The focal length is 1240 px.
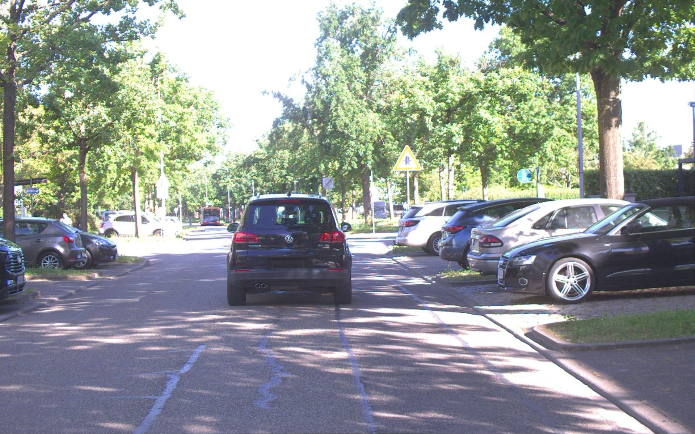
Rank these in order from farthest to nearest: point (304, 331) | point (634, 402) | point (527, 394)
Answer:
point (304, 331)
point (527, 394)
point (634, 402)

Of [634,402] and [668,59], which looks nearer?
[634,402]

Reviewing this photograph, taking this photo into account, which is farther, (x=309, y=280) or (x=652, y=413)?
(x=309, y=280)

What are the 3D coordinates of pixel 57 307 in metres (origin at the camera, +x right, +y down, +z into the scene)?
(-4.87, 1.59, 20.98)

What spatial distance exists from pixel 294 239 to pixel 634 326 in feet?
18.8

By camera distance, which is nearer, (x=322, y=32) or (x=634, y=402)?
(x=634, y=402)

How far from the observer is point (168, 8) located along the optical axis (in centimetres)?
3062

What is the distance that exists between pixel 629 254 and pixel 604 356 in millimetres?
5374

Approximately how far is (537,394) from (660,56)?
14.4 meters

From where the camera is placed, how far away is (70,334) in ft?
51.3

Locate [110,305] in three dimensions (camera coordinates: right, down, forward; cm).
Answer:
(-385, 151, 2037)

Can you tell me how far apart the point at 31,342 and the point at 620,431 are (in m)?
8.71

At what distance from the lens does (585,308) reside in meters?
16.7

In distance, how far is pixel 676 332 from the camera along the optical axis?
41.1ft

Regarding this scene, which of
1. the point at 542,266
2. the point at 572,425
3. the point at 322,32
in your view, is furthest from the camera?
the point at 322,32

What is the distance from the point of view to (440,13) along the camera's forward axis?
26126mm

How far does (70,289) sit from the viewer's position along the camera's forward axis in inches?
977

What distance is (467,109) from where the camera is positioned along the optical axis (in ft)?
126

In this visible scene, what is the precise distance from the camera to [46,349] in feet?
45.7

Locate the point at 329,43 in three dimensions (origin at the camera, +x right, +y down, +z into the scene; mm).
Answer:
(-809, -8792, 64837)

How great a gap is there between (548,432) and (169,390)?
3.44 m

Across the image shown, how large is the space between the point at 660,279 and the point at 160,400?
30.6ft

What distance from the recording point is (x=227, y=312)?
17349 millimetres
